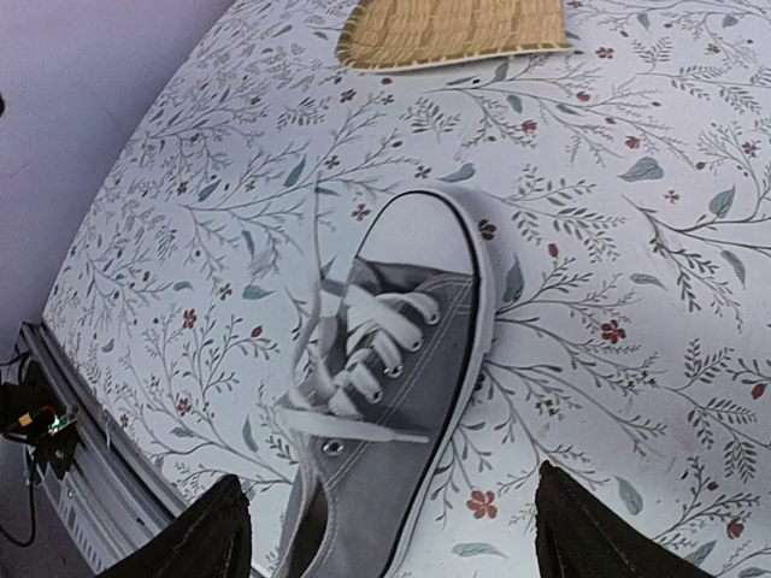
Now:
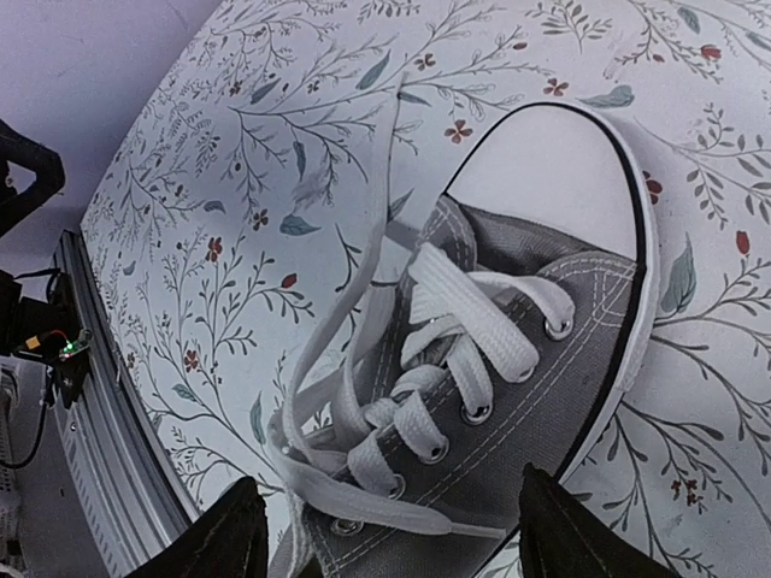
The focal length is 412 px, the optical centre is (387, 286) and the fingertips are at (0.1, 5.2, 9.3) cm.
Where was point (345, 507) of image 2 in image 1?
[333, 431]
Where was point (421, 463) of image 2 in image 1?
[369, 402]
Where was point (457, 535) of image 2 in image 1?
[399, 442]
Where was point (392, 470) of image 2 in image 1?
[354, 407]
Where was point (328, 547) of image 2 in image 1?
[325, 468]
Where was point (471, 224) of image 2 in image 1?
[374, 271]
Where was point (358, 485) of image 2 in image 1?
[338, 416]
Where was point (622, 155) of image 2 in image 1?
[459, 217]
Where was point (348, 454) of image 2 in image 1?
[328, 401]
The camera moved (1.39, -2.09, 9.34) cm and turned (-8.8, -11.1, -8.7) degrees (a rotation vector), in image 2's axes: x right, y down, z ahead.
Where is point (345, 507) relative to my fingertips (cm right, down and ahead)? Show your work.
In image 1: (333, 431)
Lens distortion: too large to triangulate
Depth ≈ 9.1 cm
Right of the camera ≈ -1.0 cm
Down from the camera ≈ 5.4 cm
From the fingertips = (right, down, depth) - fingertips = (-1.0, 5.4, 9.1) - (0.1, 5.2, 9.3) = (-1.1, 0.2, -0.2) cm
Would closing now pinch that exact spot? yes
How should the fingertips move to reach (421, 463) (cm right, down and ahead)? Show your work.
In image 1: (369, 402)
Lens distortion: small
With the camera's turn undone = (369, 402) rotated by (8.8, 11.1, 8.7) degrees = (436, 339)
Shift in y = 339 - 463 = -124 px
Pixels from centre = 339 - 286 = 53 px
Depth = (focal length · move down - pixels from centre · move ahead) / shift = (412 · (-2.09) - 53 · 9.34) / (-124) = (-861.08 - 495.02) / (-124) = -1356.1 / (-124) = 10.9 cm
Right of the camera ≈ 1.0 cm
Down from the camera ≈ 5.0 cm
From the fingertips = (right, down, depth) - fingertips = (1.0, 5.0, 10.9) - (0.1, 5.2, 9.3) = (0.9, -0.2, 1.6) cm
Would closing now pinch that exact spot? no
